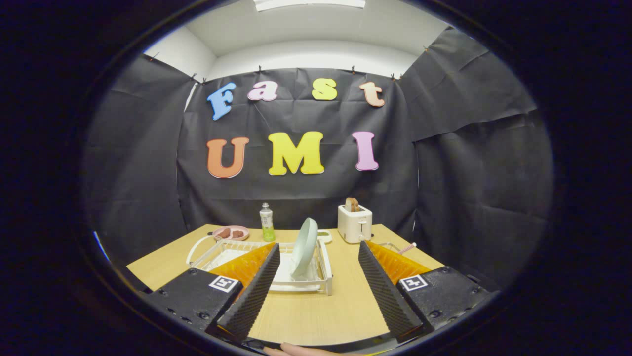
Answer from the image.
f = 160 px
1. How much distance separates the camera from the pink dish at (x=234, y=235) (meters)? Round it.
0.65m.
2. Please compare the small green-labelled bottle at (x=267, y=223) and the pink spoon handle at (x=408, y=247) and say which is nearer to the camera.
The pink spoon handle.
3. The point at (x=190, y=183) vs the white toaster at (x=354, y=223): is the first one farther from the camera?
Yes.
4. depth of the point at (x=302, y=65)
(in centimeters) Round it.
95cm.
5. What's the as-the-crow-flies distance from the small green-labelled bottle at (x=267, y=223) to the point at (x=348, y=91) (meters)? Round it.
1.16m.
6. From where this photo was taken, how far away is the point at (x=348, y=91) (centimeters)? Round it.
102cm.
